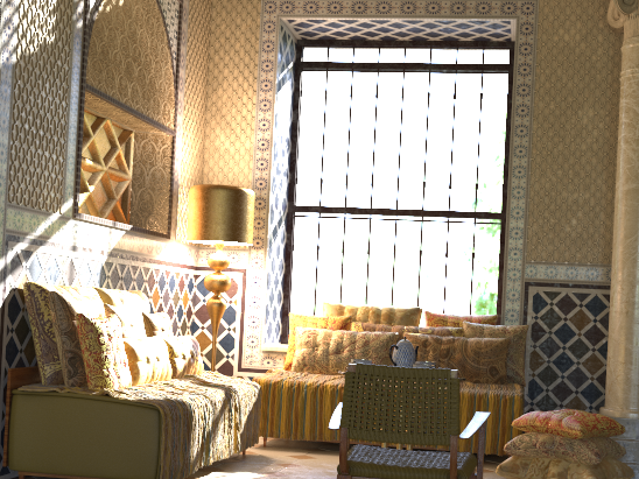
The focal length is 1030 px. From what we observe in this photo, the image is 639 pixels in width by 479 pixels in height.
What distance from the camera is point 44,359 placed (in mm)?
8136

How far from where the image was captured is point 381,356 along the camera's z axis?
11.3 meters

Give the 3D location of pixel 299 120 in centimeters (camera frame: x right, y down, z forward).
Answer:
(-26, -153, 1347)

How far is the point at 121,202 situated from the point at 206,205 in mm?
941

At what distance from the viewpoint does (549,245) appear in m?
11.7

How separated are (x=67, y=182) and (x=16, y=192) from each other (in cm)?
88

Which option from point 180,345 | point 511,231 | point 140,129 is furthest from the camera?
point 511,231

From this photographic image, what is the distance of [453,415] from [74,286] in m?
4.70

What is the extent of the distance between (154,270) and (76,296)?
2633 millimetres

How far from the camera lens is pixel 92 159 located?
10.2m

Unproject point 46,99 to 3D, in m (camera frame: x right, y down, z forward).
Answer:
(-2.22, -1.13, 8.56)

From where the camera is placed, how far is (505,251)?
38.8ft

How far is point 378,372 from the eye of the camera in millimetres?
5581

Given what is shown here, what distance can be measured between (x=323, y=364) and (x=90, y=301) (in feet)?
11.5

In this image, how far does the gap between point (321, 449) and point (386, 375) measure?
5632 millimetres

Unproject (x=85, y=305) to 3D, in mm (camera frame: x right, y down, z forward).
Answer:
(-1882, 540, 8376)

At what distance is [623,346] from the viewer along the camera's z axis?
34.9 ft

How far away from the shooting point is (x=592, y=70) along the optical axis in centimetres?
1181

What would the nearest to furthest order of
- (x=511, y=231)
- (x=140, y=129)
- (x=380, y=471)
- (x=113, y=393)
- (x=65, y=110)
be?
(x=380, y=471)
(x=113, y=393)
(x=65, y=110)
(x=140, y=129)
(x=511, y=231)

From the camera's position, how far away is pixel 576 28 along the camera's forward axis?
11.9 metres

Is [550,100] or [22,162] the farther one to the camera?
[550,100]

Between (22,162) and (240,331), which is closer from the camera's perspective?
(22,162)

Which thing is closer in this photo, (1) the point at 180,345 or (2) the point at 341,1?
(1) the point at 180,345
